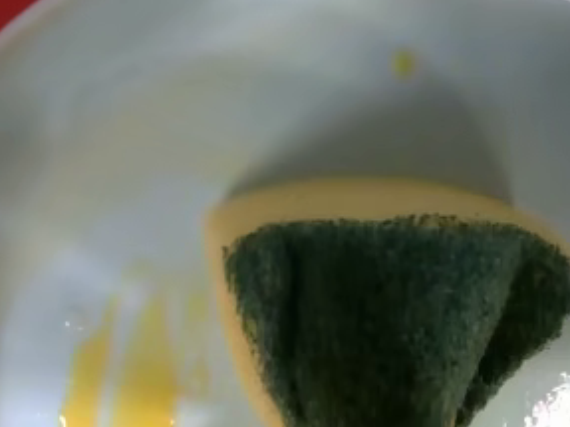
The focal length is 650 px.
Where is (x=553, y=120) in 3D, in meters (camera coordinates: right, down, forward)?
(0.046, -0.016, 0.108)

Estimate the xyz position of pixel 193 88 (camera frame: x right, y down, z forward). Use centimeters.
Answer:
(-1.3, -1.8, 9.8)

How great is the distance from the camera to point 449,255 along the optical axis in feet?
0.28

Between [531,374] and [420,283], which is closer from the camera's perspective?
[420,283]

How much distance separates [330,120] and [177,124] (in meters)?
0.02

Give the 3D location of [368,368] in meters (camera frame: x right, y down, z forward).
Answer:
(0.011, 0.020, 0.083)

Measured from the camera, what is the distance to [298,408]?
88 millimetres

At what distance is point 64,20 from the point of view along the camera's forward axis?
0.09m

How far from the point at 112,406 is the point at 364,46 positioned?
7.0cm

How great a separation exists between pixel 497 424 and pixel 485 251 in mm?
49

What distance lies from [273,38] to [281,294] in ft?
0.12

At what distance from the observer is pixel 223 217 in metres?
0.10

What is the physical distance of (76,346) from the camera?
0.10 meters

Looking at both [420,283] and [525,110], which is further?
[525,110]

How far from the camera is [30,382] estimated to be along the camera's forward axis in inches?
4.09

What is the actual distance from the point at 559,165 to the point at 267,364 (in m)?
0.06

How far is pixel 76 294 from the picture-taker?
0.10 m

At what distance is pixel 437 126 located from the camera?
10.6cm

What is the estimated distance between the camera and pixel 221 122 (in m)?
0.10
